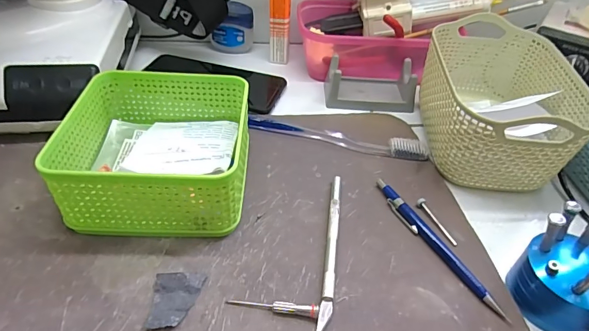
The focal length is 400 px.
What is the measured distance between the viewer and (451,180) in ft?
1.150

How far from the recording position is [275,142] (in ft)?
1.244

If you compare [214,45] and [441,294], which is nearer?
[441,294]

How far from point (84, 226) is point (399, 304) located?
0.736 ft

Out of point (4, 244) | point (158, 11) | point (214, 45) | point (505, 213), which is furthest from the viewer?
point (214, 45)

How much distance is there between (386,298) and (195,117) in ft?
0.759

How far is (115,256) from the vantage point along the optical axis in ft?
0.900

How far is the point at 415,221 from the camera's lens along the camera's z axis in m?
0.310

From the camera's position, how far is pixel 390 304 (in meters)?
0.263

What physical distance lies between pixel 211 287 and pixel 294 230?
0.247ft

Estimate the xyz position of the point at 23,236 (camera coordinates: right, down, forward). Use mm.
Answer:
(-193, 51, 282)

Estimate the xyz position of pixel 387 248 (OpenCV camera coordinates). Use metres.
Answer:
(0.070, 0.062, 0.297)

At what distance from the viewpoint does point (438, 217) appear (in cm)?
32.2

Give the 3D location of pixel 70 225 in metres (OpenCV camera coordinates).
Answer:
(-0.158, 0.043, 0.280)

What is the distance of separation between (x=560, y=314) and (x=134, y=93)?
14.31 inches

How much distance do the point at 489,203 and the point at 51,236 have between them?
1.144ft

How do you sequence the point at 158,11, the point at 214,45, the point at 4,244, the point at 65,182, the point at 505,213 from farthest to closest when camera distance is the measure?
the point at 214,45, the point at 158,11, the point at 505,213, the point at 4,244, the point at 65,182

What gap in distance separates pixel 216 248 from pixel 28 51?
0.254 metres

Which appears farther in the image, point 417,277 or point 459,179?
point 459,179

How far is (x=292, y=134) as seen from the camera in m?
0.385

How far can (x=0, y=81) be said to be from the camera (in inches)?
12.71

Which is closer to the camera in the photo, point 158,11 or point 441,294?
point 441,294

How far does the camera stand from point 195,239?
0.291m
